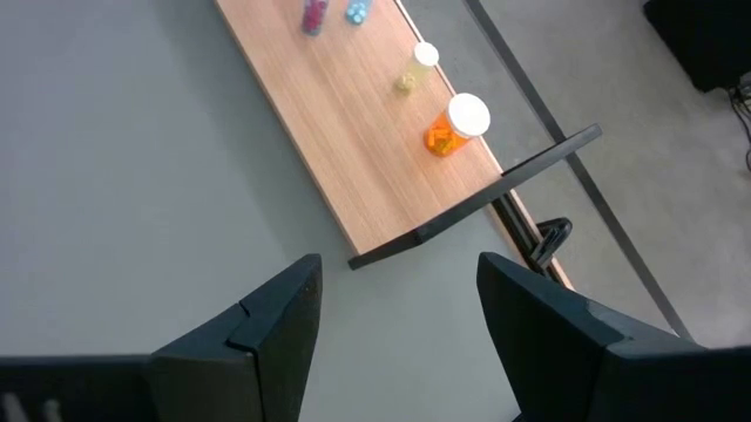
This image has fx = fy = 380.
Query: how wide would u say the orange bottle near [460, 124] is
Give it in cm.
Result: About 3.7 cm.
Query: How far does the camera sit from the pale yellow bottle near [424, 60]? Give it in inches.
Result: About 14.7 in.
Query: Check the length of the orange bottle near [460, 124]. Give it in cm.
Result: About 7.3 cm.
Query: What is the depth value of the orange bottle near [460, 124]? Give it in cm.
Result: About 36.1 cm.
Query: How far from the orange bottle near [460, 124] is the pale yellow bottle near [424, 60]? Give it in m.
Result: About 0.075 m.
